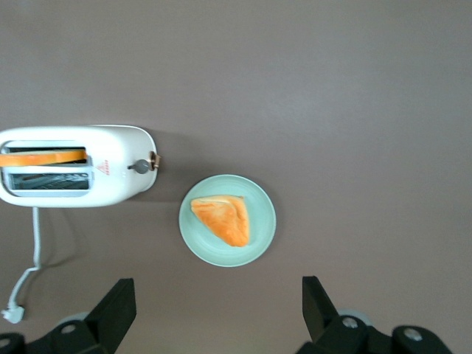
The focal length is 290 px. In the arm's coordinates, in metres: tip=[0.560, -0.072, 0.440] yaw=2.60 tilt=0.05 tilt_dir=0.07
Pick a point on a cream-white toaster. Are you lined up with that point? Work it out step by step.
Cream-white toaster: at (117, 184)
Spot straight below the gripper: (243, 170)
Gap right in the picture ≈ -0.192 m
Gap up in the picture ≈ 0.000 m
Picture right, in the arm's axes = (cos(yaw), sin(yaw)) = (cos(2.60), sin(2.60)) = (-0.857, 0.516)
Picture up, in the arm's axes = (-sin(yaw), cos(yaw)) = (-0.516, -0.857)
Move = gap right · picture right + gap up · picture up = -0.192 · (-0.857, 0.516) + 0.000 · (-0.516, -0.857) = (0.165, -0.099) m
New position = tip + move = (0.560, -0.072) + (0.165, -0.099) = (0.725, -0.171) m
Length of the move = √(0.165² + (-0.099)²) = 0.192 m
Lined up (within 0.02 m)? 0.192 ≥ 0.02, so no
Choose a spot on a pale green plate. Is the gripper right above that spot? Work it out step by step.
Pale green plate: at (262, 221)
Spot straight below the gripper: (243, 170)
Gap right in the picture ≈ 0.039 m
Gap up in the picture ≈ -0.109 m
Picture right, in the arm's axes = (cos(yaw), sin(yaw)) = (cos(2.60), sin(2.60)) = (-0.857, 0.516)
Picture up, in the arm's axes = (-sin(yaw), cos(yaw)) = (-0.516, -0.857)
Move = gap right · picture right + gap up · picture up = 0.039 · (-0.857, 0.516) + (-0.109) · (-0.516, -0.857) = (0.023, 0.114) m
New position = tip + move = (0.560, -0.072) + (0.023, 0.114) = (0.583, 0.042) m
Length of the move = √(0.023² + 0.114²) = 0.116 m
Lined up (within 0.02 m)? 0.116 ≥ 0.02, so no
